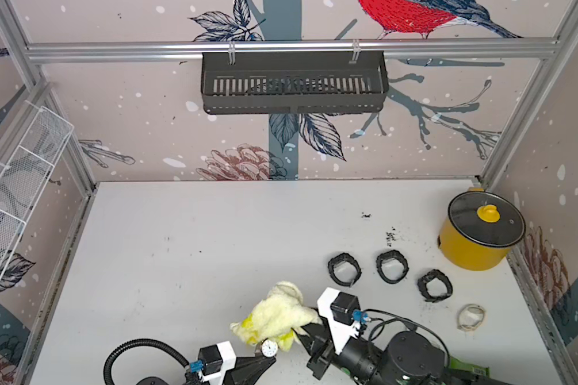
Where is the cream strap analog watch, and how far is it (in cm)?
(469, 316), 95.9 cm
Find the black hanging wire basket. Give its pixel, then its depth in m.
(282, 81), 1.079 m
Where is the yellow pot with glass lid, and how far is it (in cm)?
(480, 226), 97.5 cm
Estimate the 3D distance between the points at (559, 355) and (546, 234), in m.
0.28
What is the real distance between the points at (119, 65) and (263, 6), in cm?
36.9
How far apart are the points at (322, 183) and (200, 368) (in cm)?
78.7
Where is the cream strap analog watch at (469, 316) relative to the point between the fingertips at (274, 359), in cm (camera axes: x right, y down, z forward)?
45.4, -0.6, 27.4
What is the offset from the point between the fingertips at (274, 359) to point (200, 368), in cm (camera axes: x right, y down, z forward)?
-10.5, -2.1, -9.7
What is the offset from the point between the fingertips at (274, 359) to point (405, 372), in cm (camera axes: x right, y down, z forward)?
15.2, -5.0, -19.1
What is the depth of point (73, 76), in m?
1.01
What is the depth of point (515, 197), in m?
1.13
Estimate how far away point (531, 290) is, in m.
1.06
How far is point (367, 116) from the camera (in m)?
1.12
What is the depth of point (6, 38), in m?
0.90
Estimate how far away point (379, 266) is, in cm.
102.4
